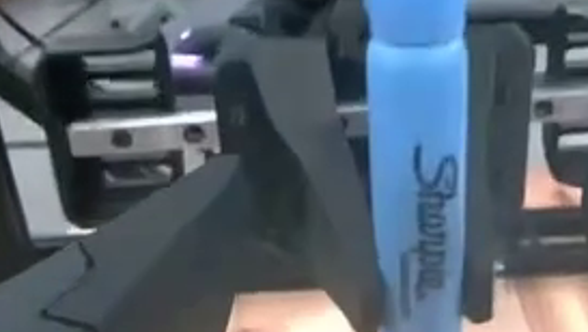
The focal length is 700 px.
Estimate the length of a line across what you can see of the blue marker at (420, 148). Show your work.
Actual span ≈ 1.6 cm
Edge pixels: (371, 148), (466, 148)
Span in the image = 466 − 371 = 95 px
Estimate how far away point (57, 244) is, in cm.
64.8
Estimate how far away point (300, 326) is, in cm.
54.9
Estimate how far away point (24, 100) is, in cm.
53.9
